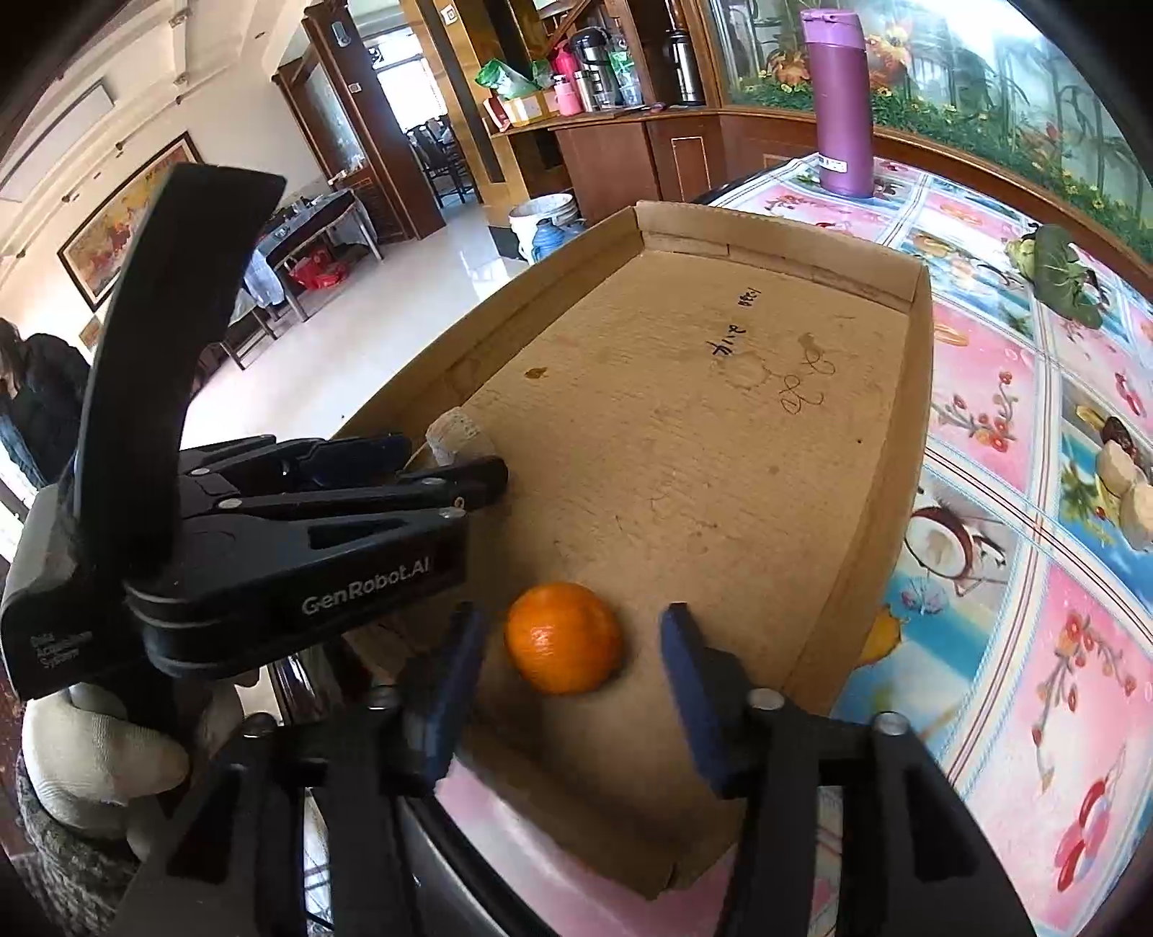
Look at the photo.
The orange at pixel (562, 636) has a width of 0.035 m.
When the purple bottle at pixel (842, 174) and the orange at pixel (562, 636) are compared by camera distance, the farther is the purple bottle.
